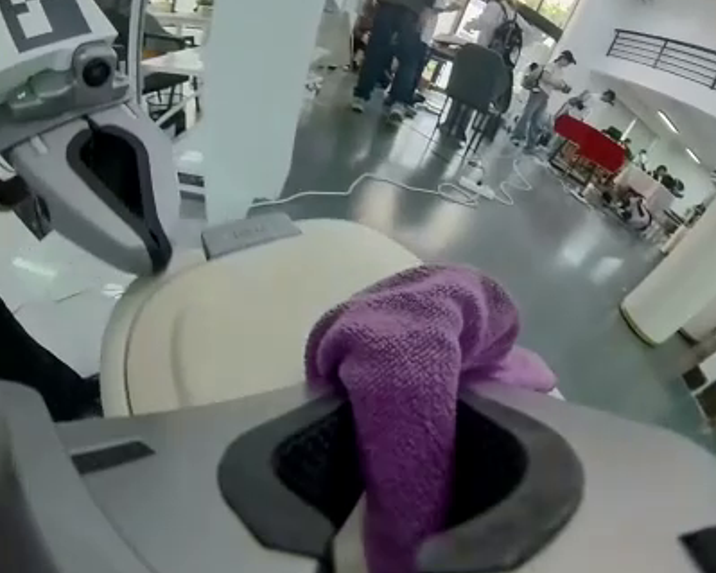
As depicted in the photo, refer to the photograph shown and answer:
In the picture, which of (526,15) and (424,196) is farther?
(526,15)

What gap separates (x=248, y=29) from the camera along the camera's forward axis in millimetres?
483

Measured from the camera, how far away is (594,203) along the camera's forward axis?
227.1cm

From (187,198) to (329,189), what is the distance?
75.0 cm

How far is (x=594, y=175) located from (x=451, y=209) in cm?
344.9

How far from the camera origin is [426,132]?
6.908ft

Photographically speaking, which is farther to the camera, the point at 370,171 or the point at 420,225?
the point at 370,171

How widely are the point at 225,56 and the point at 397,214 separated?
780 mm

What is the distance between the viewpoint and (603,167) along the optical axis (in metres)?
2.298

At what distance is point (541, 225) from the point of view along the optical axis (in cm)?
136.4

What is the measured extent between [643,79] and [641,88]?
0.819ft

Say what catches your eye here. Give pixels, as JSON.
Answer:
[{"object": "cloth", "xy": [413, 390]}, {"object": "lid", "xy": [239, 311]}]

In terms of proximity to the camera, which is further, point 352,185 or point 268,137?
point 352,185

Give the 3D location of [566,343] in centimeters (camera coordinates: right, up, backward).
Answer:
(68.2, -22.0, -74.7)

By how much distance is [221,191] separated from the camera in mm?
821

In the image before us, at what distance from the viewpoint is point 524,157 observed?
106.26 inches

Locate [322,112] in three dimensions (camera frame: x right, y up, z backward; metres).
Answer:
(-0.308, 1.254, -1.756)

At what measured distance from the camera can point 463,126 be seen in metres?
2.149
